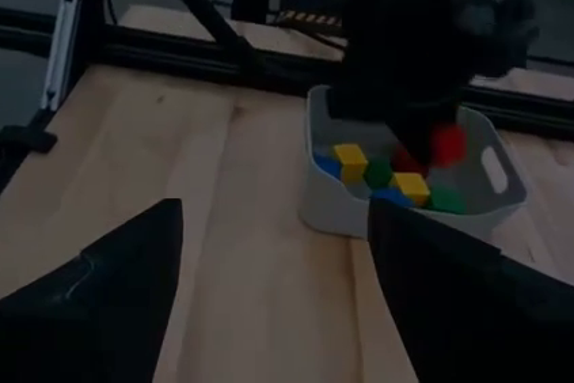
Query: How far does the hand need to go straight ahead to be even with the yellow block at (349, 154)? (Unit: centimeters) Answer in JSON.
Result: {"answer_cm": 32.9}
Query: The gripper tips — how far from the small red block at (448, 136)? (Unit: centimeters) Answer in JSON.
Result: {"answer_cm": 34.3}
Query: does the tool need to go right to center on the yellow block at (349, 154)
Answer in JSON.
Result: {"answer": true}
